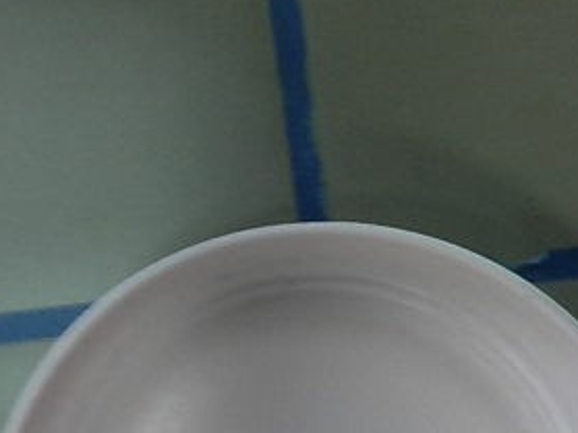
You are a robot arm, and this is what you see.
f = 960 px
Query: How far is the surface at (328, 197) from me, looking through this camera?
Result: I'd say 30.8 cm.
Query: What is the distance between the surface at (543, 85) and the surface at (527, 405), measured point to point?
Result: approx 10.0 cm
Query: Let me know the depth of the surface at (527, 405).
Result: The depth is 30.0 cm.
